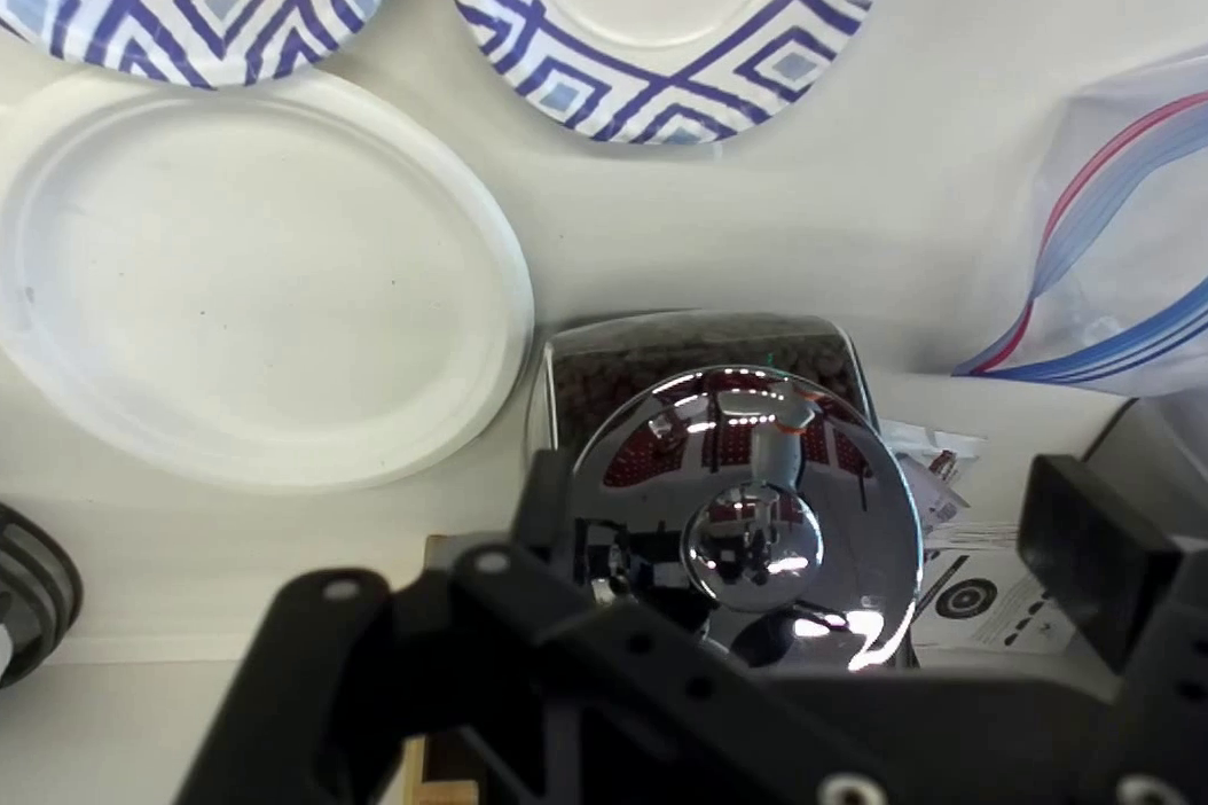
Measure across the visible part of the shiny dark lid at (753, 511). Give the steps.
Actual span ≈ 12.6 cm
Endpoints: (589, 441), (918, 582)
Apparent span = sqrt((918 - 589)^2 + (582 - 441)^2) = 358 px
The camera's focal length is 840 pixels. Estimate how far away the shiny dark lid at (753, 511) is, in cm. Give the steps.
Distance from the camera = focal length * actual span / apparent span = 840 * 12.6 / 358 = 29.6 cm
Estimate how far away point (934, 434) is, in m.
0.491
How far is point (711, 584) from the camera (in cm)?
28.3
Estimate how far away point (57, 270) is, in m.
0.352
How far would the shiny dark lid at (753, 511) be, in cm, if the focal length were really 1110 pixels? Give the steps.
Distance from the camera = focal length * actual span / apparent span = 1110 * 12.6 / 358 = 39.1 cm
